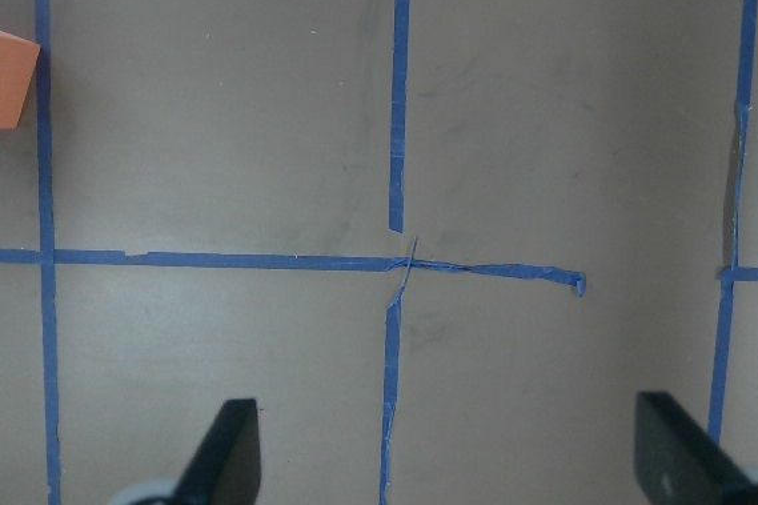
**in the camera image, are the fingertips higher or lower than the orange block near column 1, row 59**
lower

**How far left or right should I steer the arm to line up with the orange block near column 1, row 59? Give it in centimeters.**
left 25.9 centimeters

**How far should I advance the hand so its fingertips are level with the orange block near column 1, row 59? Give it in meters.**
~0.232 meters

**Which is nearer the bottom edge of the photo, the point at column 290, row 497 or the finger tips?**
the point at column 290, row 497

